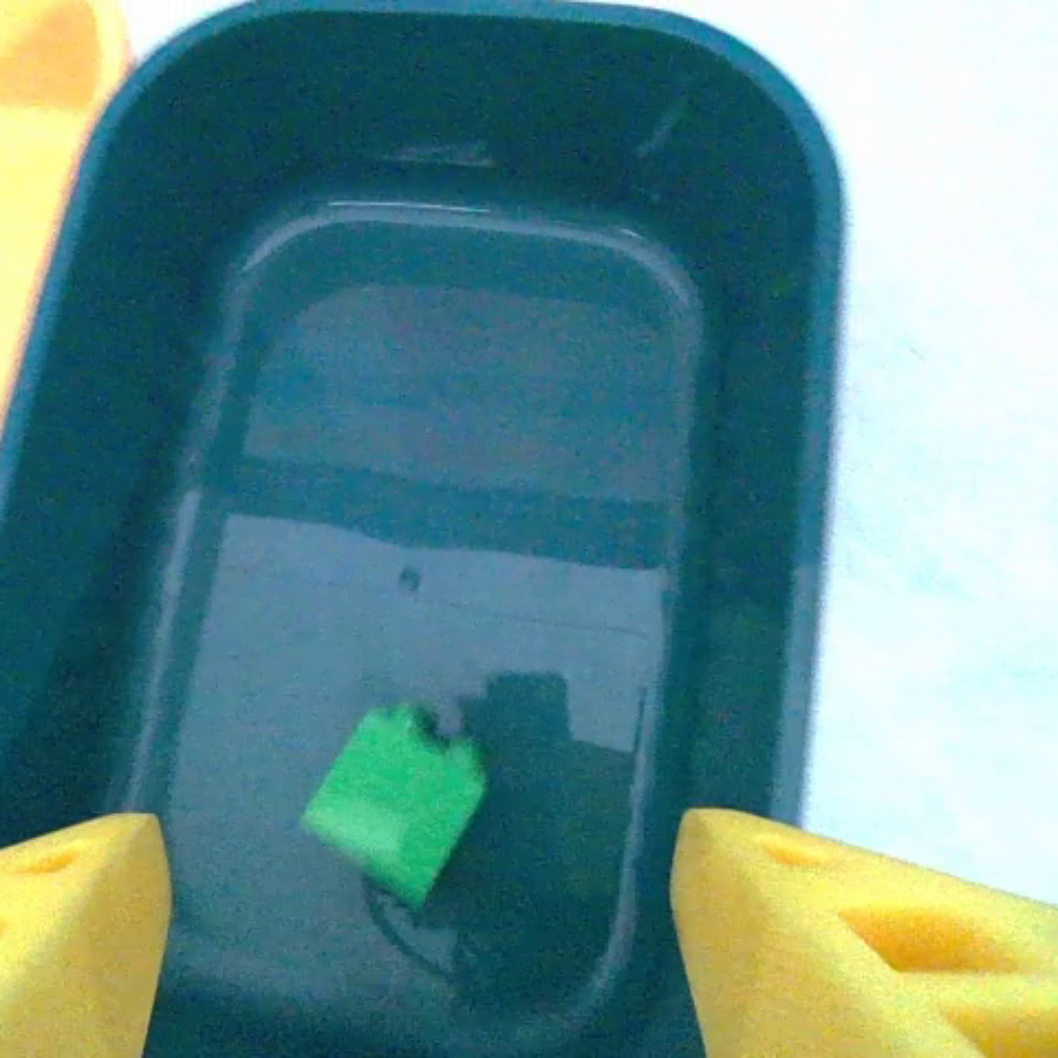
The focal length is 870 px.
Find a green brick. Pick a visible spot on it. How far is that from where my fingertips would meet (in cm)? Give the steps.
Where the fingertips would meet: at (418, 858), depth ≈ 9.3 cm
Green brick: at (397, 801), depth ≈ 19.0 cm
Ahead = object depth - fingertip depth = 19.0 - 9.3 = 9.7 cm
Right of the fingertips ≈ -0.3 cm
Down from the fingertips ≈ 2.4 cm
Total distance = sqrt(ahead^2 + right^2 + down^2) = sqrt(9.7^2 + (-0.3)^2 + 2.4^2) = 10.0 cm
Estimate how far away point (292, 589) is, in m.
0.232
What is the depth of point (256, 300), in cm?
24.9
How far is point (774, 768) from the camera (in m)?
0.147
